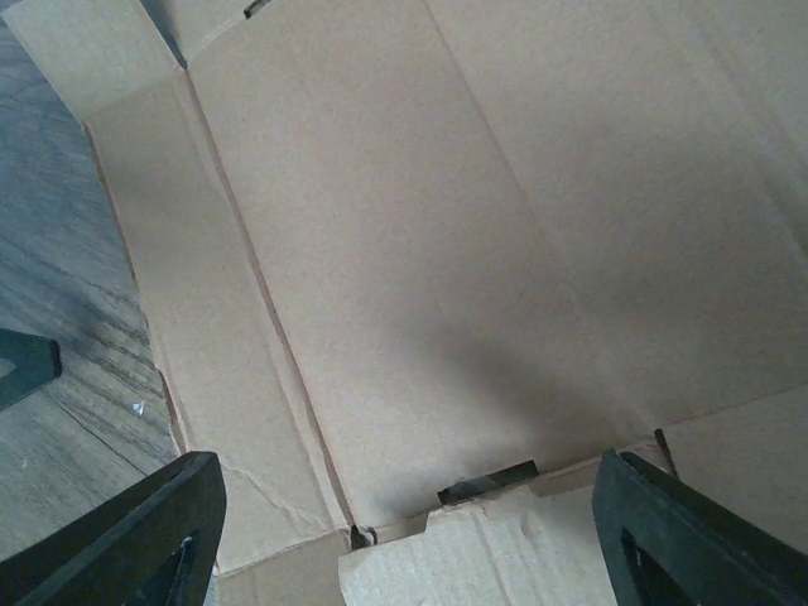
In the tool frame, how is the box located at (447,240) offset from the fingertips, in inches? right 0.4, up 1.0 and forward 2.7
